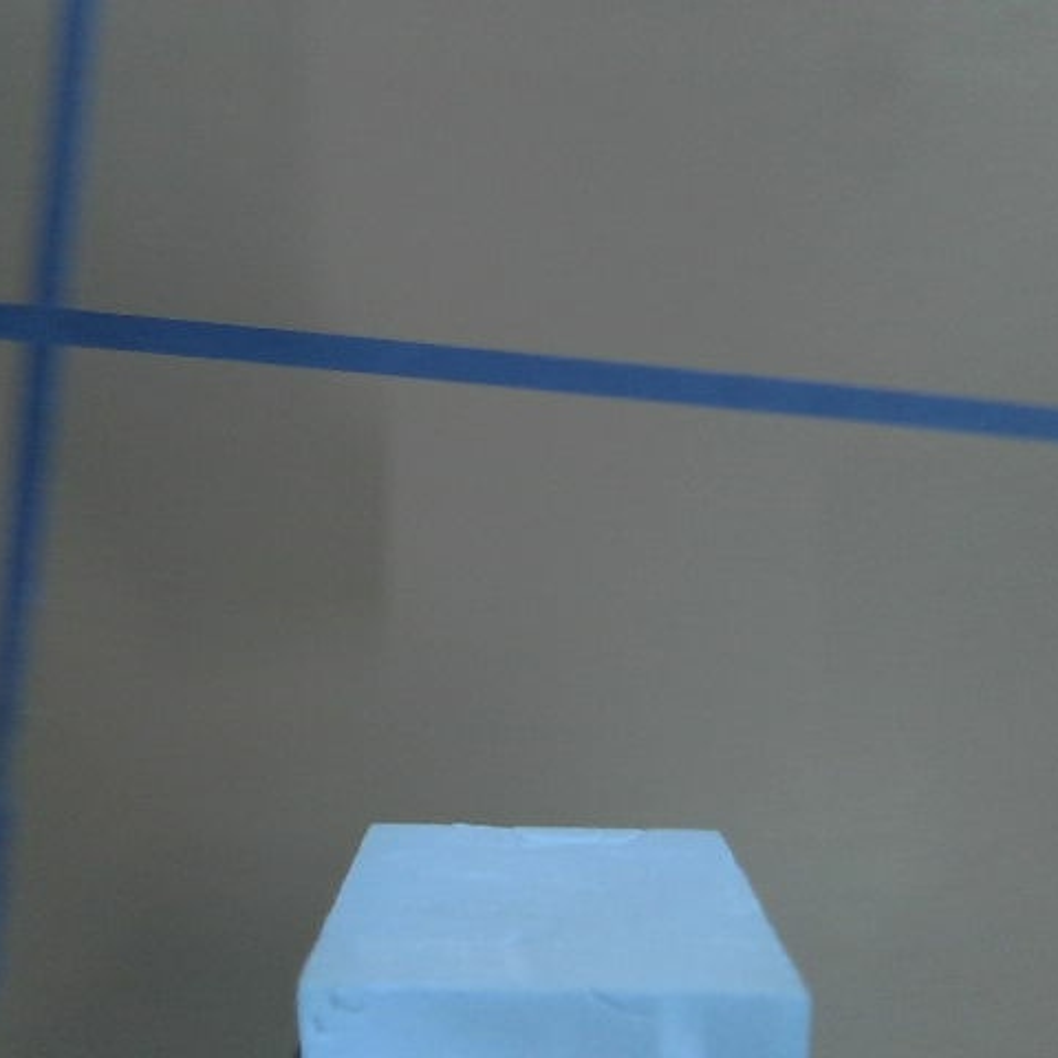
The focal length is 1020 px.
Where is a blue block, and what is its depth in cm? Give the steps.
Position in the image: (477, 942)
Edges: (318, 941), (776, 941)
Apparent span = 776 - 318 = 458 px
True span: about 6.7 cm
Distance from the camera = focal length * true span / apparent span = 1020 * 6.7 / 458 = 14.9 cm
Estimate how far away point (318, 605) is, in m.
0.297
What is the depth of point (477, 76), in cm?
28.1
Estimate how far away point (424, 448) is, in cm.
29.3
